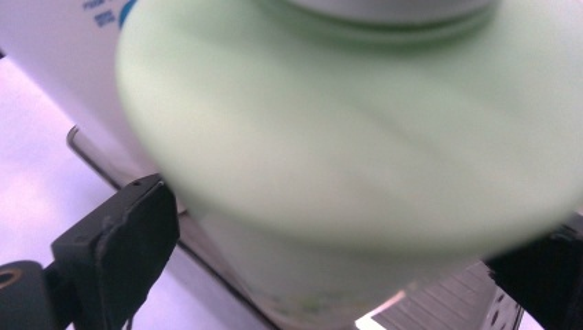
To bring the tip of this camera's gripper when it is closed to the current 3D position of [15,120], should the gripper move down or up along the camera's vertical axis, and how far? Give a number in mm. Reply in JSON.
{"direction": "up", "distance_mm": 49}

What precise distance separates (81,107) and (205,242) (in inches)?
4.76

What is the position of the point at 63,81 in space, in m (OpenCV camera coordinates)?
(-0.093, -0.034, 0.121)

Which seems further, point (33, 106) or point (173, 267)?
point (33, 106)

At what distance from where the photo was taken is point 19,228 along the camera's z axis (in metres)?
0.23

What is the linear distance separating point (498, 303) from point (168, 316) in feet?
0.70

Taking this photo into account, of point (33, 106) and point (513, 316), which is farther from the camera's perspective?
point (33, 106)

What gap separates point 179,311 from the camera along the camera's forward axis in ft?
0.63

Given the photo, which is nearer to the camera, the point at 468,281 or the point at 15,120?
the point at 468,281

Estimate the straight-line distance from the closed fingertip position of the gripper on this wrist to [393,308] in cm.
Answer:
13.0

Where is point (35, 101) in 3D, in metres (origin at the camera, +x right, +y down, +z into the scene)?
(-0.256, -0.064, 0.297)

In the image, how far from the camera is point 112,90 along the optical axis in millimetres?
116

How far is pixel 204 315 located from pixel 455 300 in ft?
0.54

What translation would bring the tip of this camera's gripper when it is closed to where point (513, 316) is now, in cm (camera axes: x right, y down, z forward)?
(13.3, 9.0, 7.6)

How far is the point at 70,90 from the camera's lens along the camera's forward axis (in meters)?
0.12

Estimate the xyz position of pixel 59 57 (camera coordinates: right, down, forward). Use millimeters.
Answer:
(-89, -41, 114)

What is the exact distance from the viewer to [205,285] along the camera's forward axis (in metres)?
0.20

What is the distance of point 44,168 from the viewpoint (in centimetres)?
25.4

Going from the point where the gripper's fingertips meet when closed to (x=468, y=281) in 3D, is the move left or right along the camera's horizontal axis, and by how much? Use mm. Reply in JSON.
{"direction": "right", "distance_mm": 111}

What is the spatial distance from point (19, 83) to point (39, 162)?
0.390ft

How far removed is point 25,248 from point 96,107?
0.17 meters

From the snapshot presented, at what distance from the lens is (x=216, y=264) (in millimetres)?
207

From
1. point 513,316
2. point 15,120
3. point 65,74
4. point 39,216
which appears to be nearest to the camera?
point 65,74

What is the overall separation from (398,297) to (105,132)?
197mm

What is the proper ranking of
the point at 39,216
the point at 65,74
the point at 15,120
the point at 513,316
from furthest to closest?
the point at 15,120, the point at 39,216, the point at 513,316, the point at 65,74

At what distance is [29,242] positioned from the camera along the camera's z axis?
0.22m

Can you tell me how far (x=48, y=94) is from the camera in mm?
131
